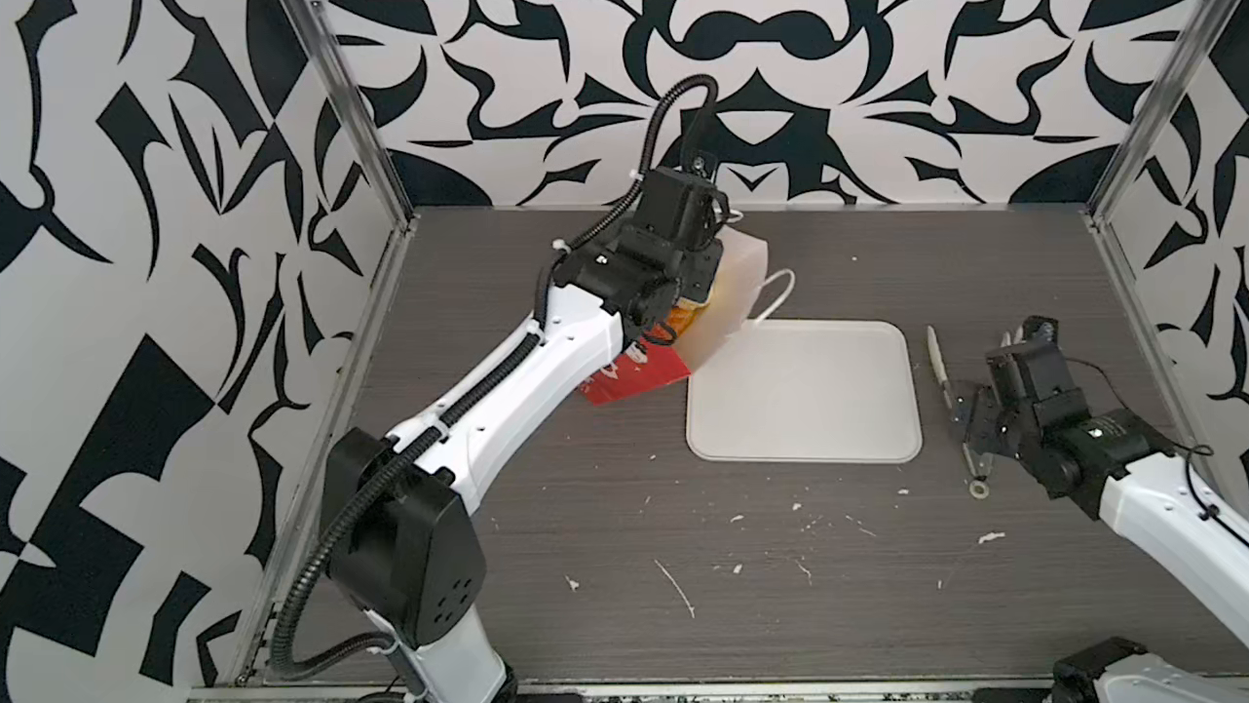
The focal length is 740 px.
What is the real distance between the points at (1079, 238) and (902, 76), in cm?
42.2
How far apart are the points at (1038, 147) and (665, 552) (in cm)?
84.5
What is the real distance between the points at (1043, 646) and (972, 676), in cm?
9.6
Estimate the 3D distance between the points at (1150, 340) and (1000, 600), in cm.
51.7
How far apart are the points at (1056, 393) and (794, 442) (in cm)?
38.1
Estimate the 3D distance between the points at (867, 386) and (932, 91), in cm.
45.9
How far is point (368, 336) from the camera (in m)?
1.132
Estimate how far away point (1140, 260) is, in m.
1.173
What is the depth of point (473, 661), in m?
0.606
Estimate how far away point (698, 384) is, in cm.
100.7
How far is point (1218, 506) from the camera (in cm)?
51.7
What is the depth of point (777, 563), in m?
0.867
